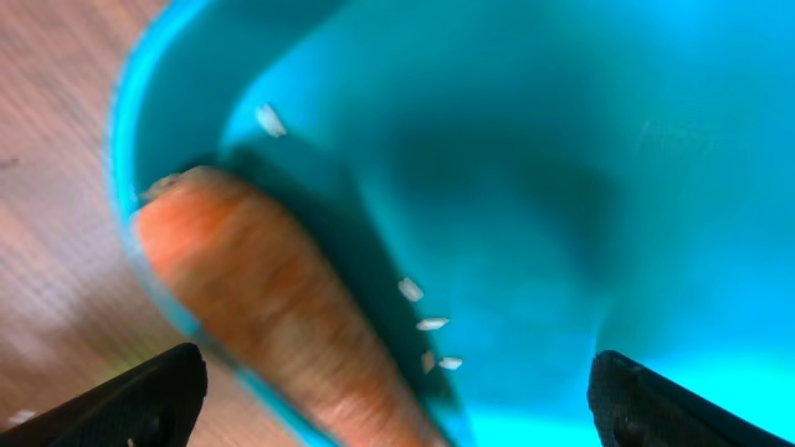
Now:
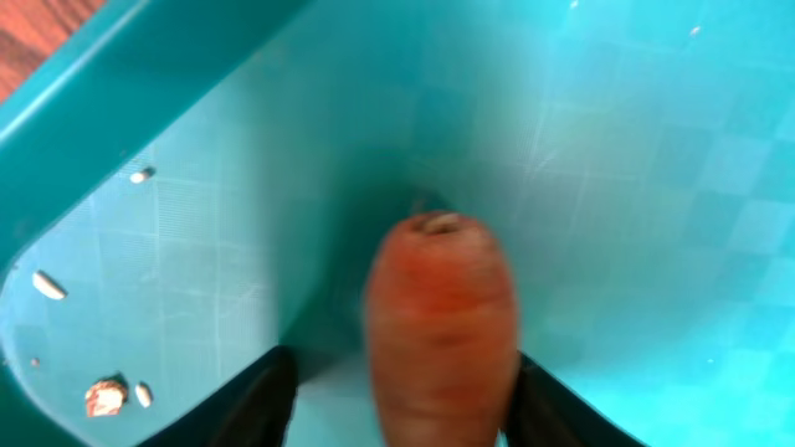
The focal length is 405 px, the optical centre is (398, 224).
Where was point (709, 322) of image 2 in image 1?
out of view
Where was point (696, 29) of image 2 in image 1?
out of view
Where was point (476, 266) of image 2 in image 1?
moved
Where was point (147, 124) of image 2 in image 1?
out of view
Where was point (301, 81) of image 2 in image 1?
out of view
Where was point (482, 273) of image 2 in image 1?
moved
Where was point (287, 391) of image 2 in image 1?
on the gripper
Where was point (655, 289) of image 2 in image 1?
out of view
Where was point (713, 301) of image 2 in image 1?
out of view
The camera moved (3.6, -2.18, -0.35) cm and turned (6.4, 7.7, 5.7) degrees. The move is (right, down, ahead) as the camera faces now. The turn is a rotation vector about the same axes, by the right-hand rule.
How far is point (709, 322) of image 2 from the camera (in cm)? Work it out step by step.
In image 1: out of view, so can't triangulate
Depth by eye ≈ 9.8 cm
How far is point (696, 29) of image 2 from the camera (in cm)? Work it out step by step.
In image 1: out of view, so can't triangulate
Depth by eye ≈ 7.7 cm
